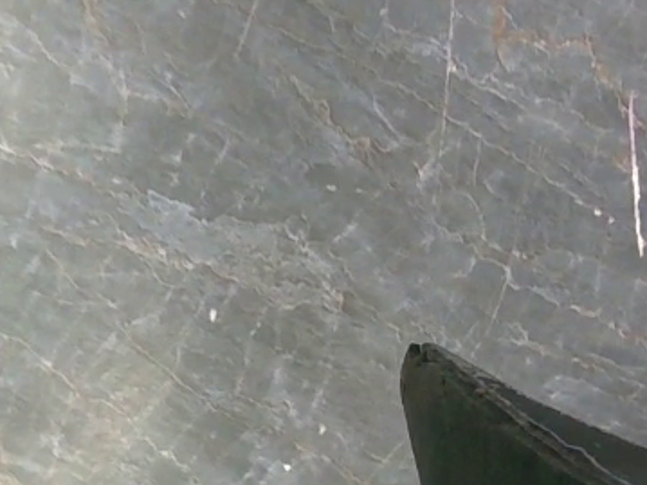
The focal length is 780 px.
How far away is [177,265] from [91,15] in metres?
0.110

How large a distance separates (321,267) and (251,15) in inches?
4.32

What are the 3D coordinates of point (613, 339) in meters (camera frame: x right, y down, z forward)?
(0.126, 0.044, 0.369)

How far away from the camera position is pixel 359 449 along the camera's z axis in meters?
0.360

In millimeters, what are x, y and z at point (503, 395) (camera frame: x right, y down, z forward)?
(25, 22, 118)

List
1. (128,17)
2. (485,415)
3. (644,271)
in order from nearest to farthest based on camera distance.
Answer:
(485,415) < (128,17) < (644,271)

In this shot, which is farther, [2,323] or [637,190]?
[637,190]

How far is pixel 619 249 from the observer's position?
1.188ft

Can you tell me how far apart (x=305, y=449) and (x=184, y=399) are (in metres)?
0.060

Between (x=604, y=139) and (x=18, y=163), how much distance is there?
24.7cm

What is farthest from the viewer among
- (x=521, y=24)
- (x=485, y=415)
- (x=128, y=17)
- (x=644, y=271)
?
(x=644, y=271)

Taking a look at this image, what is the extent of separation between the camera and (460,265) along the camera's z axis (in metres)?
0.353

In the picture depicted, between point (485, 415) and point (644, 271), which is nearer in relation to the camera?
point (485, 415)

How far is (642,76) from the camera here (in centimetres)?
35.1

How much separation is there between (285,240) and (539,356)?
125 mm

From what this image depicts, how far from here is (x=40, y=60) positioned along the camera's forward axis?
0.311 m

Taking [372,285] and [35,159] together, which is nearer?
[35,159]

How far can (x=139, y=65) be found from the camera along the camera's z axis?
12.49 inches

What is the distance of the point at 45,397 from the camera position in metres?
0.334

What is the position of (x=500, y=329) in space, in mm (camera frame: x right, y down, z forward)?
(76, 39, 360)

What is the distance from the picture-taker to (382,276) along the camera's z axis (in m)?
0.348

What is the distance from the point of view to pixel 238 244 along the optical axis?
1.103ft

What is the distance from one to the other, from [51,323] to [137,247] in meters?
0.052
